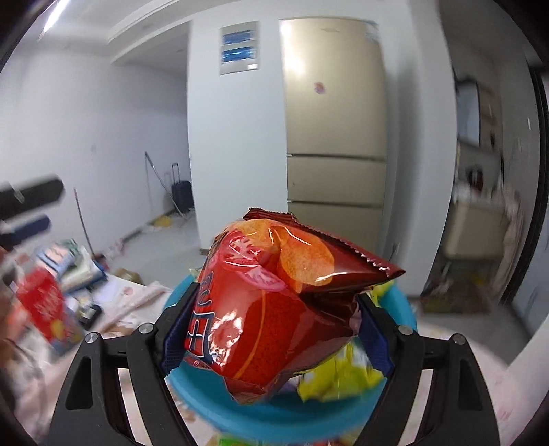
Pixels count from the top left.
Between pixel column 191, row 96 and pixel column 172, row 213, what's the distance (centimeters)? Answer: Going straight from pixel column 191, row 96 to pixel column 172, row 213 covers 212 cm.
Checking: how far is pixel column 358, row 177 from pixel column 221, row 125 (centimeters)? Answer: Straight-line distance, pixel column 358, row 177 to pixel column 221, row 125: 114 cm.
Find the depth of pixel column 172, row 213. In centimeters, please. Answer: The photo places pixel column 172, row 213 at a depth of 313 cm.
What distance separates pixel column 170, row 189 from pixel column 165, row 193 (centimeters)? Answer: The Euclidean distance from pixel column 170, row 189 to pixel column 165, row 193 measures 11 cm.
